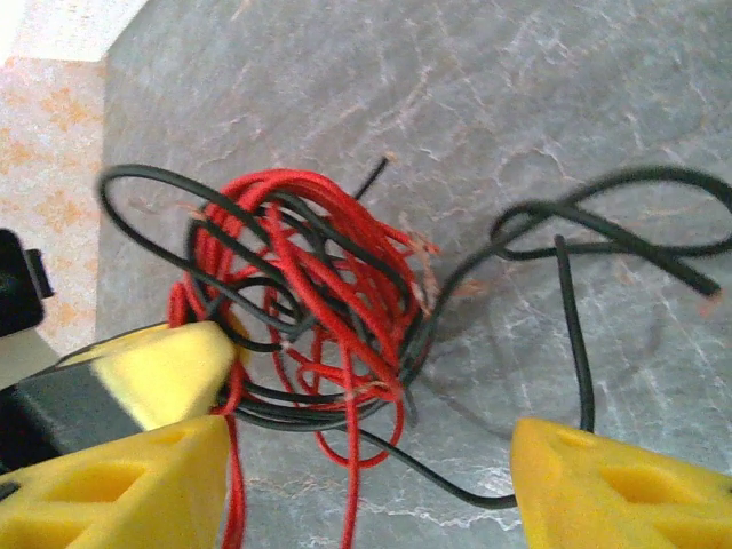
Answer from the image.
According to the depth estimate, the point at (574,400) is 143 mm from the camera.
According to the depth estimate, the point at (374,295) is 137 mm from the camera.
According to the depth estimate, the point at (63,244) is 614 mm from the camera.
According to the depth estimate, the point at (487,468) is 165 mm from the camera.
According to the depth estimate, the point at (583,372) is 139 mm from the camera.
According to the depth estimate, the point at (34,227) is 592 mm from the camera.
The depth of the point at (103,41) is 526 mm.
